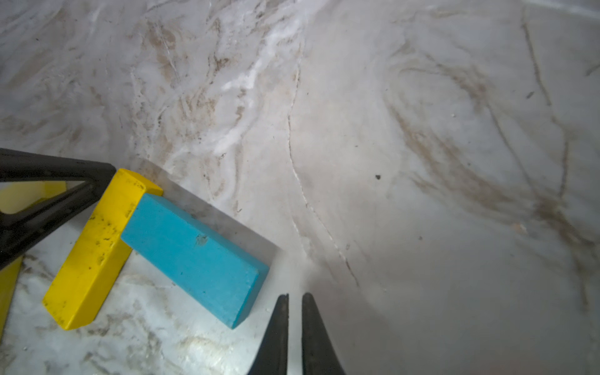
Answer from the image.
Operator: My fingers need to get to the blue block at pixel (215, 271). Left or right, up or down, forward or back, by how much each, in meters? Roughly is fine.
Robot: Left: 0.04 m, then up: 0.00 m, then forward: 0.02 m.
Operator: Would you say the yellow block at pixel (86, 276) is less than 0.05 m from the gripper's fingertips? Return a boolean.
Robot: False
